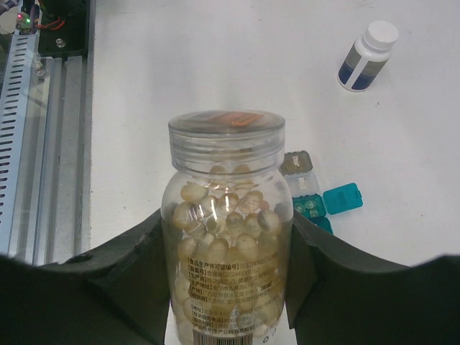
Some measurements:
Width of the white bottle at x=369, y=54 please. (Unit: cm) 4.8 centimeters
